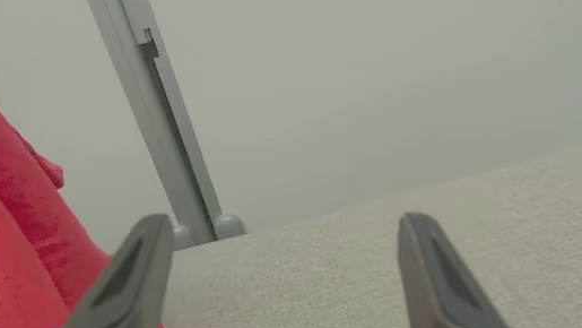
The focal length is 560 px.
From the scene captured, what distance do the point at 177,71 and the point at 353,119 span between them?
0.225m

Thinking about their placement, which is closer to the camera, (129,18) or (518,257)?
(518,257)

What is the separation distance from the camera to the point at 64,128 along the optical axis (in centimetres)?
69.4

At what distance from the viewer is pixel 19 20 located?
642 mm

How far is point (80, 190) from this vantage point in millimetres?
724

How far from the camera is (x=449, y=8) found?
0.663 meters

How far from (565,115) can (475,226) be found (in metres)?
0.454

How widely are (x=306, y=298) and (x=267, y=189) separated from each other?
1.404 feet

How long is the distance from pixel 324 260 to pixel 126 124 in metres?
0.429

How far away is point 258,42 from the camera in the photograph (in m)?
0.667

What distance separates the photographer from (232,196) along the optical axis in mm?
742

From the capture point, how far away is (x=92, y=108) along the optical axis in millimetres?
687

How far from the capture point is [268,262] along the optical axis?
1.214 feet

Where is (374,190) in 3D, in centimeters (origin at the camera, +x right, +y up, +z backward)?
(11.1, -3.5, -74.8)

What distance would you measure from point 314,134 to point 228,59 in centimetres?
14.3

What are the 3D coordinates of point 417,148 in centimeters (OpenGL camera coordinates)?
(16.4, 2.0, -72.8)

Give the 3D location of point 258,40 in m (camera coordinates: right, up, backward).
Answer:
(-0.039, 0.147, -0.666)

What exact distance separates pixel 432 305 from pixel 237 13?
608 millimetres

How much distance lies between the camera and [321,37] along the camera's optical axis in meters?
0.668
